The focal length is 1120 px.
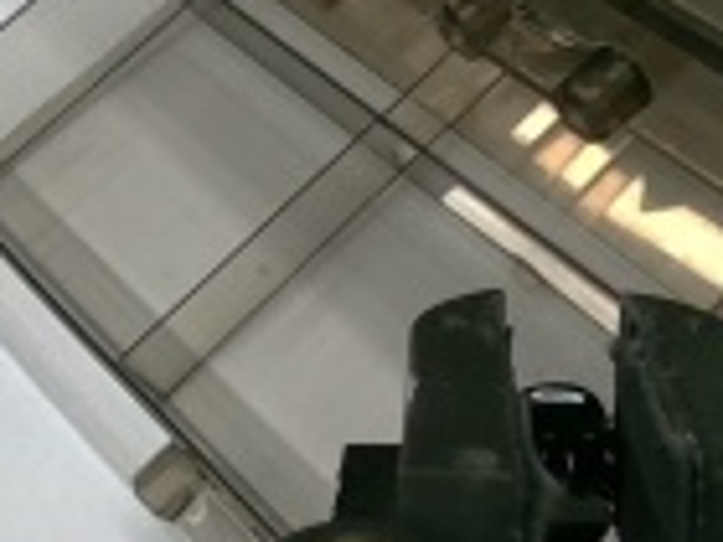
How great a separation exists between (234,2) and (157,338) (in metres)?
0.085

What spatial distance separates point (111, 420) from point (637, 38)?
0.120 meters

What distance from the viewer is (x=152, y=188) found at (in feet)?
0.784

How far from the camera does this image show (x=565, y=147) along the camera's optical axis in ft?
0.715

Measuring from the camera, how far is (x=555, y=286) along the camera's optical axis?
203 mm

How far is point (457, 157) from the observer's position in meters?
0.223

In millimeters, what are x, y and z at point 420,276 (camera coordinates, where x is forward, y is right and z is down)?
(212, 12, 1)

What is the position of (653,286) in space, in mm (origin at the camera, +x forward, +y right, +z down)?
(199, 53, 3)

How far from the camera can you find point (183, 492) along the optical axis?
0.184 m

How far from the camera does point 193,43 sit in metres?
0.257

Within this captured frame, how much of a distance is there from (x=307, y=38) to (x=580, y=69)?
10.1cm

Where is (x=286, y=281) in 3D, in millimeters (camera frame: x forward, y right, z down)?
(219, -14, 2)

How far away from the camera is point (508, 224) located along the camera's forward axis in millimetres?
212

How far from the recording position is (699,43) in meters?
0.141

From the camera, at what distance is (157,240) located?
0.232 m
